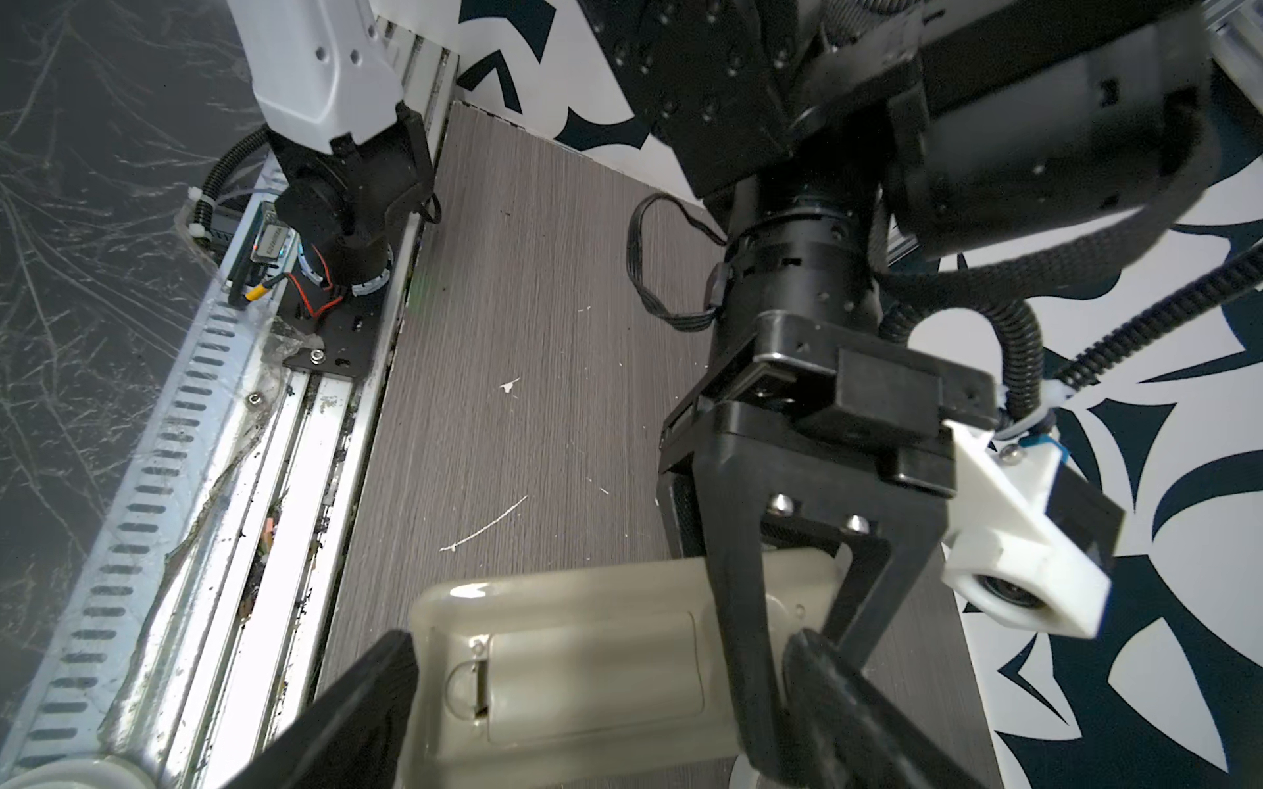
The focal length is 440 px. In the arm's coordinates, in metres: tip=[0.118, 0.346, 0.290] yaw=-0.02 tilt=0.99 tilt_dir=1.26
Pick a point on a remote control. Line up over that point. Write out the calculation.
Remote control: pixel (581, 682)
Spot straight below the gripper: (558, 649)
Gap right in the picture: about 0.006 m
Gap up in the picture: about -0.008 m
Picture right, in the arm's axes = (cos(yaw), sin(yaw)) = (cos(-0.02), sin(-0.02)) = (1.000, -0.020)
Picture up, in the arm's axes = (-sin(yaw), cos(yaw)) = (0.020, 1.000)
Move = gap right * picture right + gap up * picture up = 0.006 * (1.000, -0.020) + (-0.008) * (0.020, 1.000) = (0.006, -0.008) m
Goal = tip + move = (0.118, 0.346) + (0.006, -0.008) = (0.124, 0.338) m
Distance to move = sqrt(0.006^2 + (-0.008)^2) = 0.010 m
Already lined up (within 0.02 m)? 0.010 < 0.02, so yes
